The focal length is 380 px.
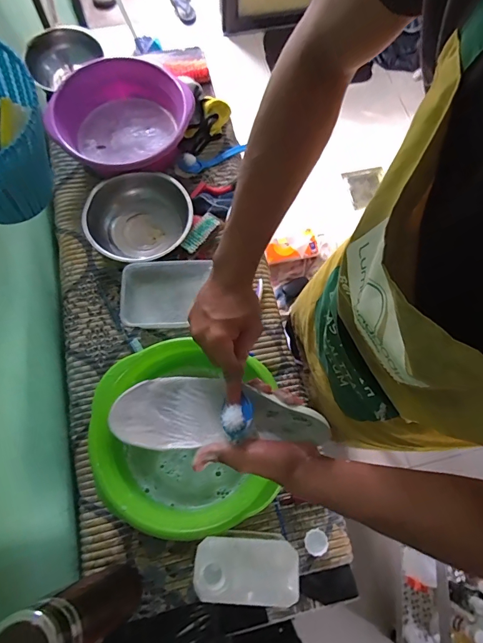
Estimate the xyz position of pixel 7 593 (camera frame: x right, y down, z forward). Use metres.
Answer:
(-0.267, 0.311, 0.433)

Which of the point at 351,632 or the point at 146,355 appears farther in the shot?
the point at 351,632

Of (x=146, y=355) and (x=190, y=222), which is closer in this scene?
(x=146, y=355)

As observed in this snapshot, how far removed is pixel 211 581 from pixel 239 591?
0.115 feet

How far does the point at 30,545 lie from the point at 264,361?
44.0 centimetres

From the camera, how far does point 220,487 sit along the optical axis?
591 mm

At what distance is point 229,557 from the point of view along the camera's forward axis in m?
0.459

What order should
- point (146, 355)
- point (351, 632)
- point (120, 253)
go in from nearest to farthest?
1. point (146, 355)
2. point (120, 253)
3. point (351, 632)

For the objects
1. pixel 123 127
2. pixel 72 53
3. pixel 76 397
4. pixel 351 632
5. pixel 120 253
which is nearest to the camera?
pixel 76 397

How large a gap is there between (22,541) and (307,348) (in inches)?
20.32

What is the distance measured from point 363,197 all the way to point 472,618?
156.3 centimetres

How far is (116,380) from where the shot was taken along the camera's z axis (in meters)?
0.564

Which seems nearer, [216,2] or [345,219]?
[345,219]

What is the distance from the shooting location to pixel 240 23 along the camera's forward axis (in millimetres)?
2028

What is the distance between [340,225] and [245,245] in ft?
4.507

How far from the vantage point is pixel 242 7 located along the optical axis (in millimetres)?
1977

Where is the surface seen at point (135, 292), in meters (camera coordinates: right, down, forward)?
(-0.191, -0.053, 0.682)

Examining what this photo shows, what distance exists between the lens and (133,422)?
441 millimetres

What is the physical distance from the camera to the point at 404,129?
5.972 ft

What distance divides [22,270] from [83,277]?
0.342 ft

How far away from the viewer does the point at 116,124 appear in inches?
32.75

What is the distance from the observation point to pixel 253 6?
2.005 metres

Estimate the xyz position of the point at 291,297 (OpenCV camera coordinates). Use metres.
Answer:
(0.207, -0.099, 1.570)
